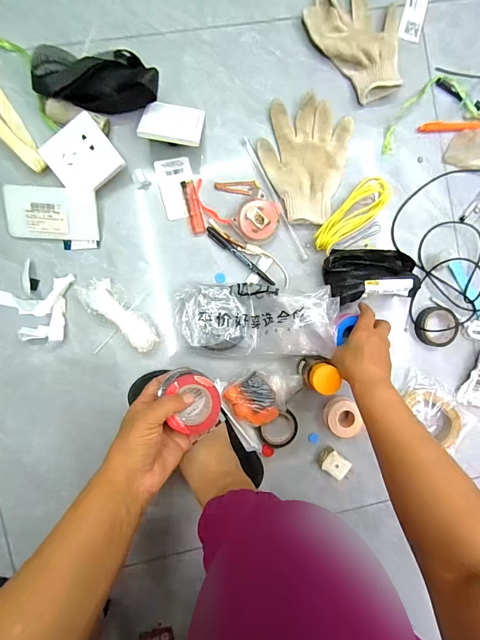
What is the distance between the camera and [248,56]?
530 mm

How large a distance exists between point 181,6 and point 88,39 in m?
0.157

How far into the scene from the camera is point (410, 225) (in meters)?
0.578

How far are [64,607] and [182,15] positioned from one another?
75.8cm

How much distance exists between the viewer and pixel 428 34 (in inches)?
22.25

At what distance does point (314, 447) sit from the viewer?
0.569m

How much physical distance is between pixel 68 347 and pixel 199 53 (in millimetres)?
520

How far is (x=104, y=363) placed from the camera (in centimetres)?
53.0

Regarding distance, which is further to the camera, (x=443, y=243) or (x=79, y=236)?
(x=443, y=243)

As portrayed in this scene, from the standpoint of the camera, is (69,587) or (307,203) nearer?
(69,587)

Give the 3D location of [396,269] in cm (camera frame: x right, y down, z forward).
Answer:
(26.0, -8.3, 54.2)

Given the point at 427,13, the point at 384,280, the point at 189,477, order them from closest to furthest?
1. the point at 189,477
2. the point at 384,280
3. the point at 427,13

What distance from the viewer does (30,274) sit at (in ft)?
1.673

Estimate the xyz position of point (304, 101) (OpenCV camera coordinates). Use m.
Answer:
(0.103, -0.351, 0.526)

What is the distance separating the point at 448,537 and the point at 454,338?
377 millimetres

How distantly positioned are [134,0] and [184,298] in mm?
472

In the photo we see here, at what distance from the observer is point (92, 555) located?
0.280 metres

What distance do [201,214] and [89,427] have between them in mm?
389

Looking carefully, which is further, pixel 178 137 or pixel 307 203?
pixel 307 203

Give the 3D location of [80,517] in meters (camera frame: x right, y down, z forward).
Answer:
(-0.141, 0.175, 0.290)

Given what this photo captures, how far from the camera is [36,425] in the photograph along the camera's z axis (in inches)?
21.21

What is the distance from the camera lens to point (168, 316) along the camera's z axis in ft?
1.796

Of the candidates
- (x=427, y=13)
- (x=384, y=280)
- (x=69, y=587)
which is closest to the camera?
(x=69, y=587)
